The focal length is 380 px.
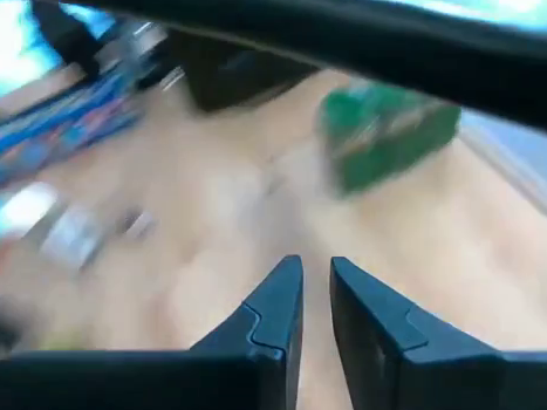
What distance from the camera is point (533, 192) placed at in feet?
1.14

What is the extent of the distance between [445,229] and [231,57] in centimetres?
34.8

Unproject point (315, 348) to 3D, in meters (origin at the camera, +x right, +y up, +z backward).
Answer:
(0.040, -0.137, -0.361)

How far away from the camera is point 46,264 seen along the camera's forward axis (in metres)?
0.49

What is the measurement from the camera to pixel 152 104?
613 millimetres

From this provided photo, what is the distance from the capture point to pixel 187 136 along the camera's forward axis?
1.825 ft

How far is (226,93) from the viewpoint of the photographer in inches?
21.59

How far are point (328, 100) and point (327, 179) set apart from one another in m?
0.11

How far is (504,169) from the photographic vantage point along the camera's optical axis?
36.3 cm

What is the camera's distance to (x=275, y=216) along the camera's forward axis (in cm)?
45.0

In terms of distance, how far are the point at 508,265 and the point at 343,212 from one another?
151 millimetres

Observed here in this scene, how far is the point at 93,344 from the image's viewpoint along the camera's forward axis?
415 millimetres

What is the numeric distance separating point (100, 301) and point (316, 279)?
25.2cm

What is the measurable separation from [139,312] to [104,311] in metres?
0.04

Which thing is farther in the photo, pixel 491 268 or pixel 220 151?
pixel 220 151

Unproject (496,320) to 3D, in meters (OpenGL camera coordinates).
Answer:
(0.178, -0.092, -0.299)

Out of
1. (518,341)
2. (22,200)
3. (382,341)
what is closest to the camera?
(382,341)

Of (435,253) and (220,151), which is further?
(220,151)

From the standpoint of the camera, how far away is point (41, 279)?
0.48m

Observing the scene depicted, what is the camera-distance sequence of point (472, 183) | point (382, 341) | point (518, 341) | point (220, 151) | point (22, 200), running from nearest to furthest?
point (382, 341) → point (518, 341) → point (472, 183) → point (22, 200) → point (220, 151)

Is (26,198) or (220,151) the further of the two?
(220,151)

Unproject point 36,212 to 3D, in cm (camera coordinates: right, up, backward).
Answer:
(-24.4, -0.8, -39.6)

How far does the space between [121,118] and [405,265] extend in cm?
46.4
